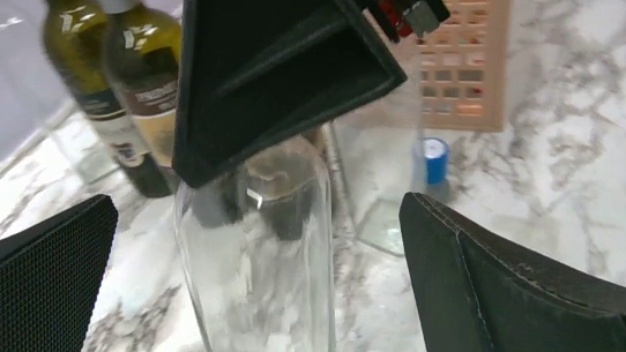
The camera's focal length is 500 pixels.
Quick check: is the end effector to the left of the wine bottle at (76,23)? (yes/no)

No

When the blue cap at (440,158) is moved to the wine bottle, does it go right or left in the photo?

Left

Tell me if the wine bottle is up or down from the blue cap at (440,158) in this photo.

Up

